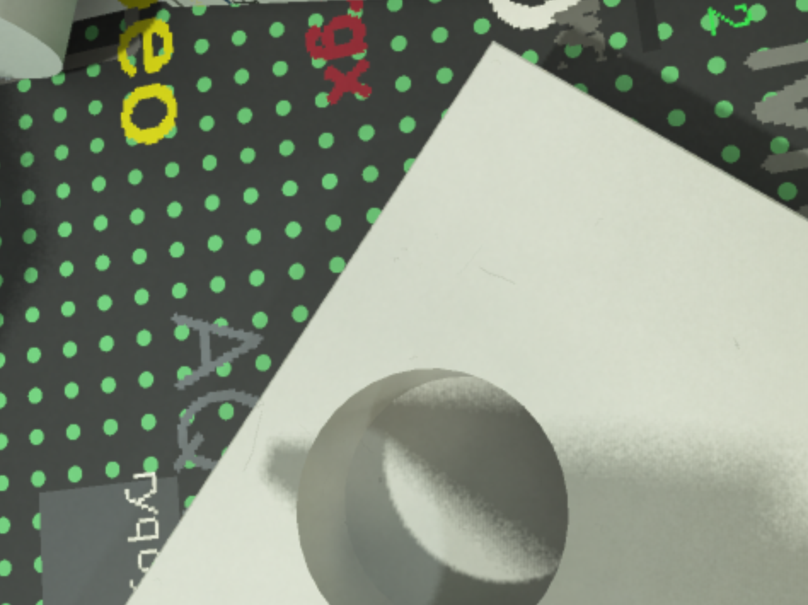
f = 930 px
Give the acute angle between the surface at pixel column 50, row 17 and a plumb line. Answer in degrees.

12 deg

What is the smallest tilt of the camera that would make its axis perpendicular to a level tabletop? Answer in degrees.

20 deg

